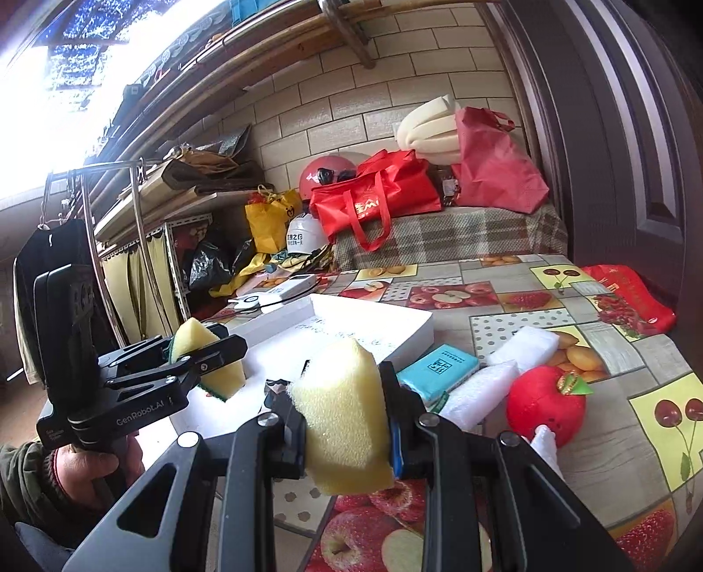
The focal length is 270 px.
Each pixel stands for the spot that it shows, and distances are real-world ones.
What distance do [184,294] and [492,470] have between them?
1.312 meters

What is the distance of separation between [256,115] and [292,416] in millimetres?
1510

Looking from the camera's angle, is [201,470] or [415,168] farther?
[415,168]

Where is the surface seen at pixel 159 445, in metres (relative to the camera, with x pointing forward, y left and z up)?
(0.212, 0.208, -0.161)

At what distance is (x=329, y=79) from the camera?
958 mm

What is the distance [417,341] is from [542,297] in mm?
259

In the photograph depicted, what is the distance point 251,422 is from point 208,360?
0.108 metres

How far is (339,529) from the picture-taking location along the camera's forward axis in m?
0.131

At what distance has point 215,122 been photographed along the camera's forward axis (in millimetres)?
1203

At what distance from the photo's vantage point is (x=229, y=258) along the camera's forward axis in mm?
1118

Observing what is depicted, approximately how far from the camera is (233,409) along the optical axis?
268 mm

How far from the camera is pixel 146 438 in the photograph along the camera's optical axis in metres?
0.219

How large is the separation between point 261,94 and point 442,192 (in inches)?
42.13

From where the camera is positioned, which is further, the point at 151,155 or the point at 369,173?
the point at 151,155

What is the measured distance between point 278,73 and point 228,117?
1.252ft

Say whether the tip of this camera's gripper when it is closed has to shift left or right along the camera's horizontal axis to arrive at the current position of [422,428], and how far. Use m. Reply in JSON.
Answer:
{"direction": "right", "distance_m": 0.021}

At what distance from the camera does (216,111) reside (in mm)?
1175

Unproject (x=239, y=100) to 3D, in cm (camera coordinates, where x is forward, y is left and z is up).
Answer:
(111.3, 60.1, 108.5)

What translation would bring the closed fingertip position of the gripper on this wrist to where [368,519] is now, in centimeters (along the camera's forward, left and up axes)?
(0.6, -1.2, -11.0)

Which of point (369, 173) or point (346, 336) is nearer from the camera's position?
point (346, 336)

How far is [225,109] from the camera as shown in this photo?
3.796 feet

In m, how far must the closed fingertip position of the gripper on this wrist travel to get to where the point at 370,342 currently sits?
0.240

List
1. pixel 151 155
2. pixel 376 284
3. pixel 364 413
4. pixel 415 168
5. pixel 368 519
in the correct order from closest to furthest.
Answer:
1. pixel 364 413
2. pixel 368 519
3. pixel 376 284
4. pixel 415 168
5. pixel 151 155

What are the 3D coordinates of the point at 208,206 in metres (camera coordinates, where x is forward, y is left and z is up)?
(1.029, 0.617, 0.402)

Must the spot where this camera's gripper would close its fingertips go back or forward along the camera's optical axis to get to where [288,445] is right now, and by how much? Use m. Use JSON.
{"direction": "back", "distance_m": 0.056}

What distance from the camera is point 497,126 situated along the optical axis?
0.667 m

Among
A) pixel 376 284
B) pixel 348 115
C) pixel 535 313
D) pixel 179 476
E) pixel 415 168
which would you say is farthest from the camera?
pixel 348 115
